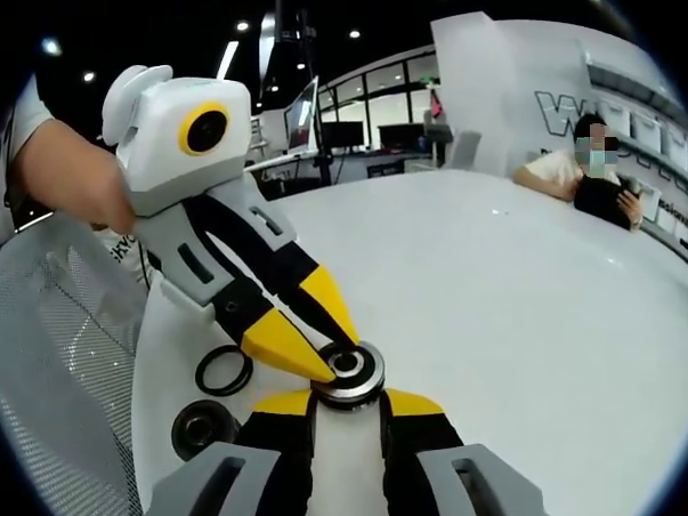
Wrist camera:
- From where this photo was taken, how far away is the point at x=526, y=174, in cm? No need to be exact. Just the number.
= 66
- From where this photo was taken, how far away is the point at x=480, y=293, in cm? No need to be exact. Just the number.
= 19
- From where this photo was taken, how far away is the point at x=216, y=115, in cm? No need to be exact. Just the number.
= 9
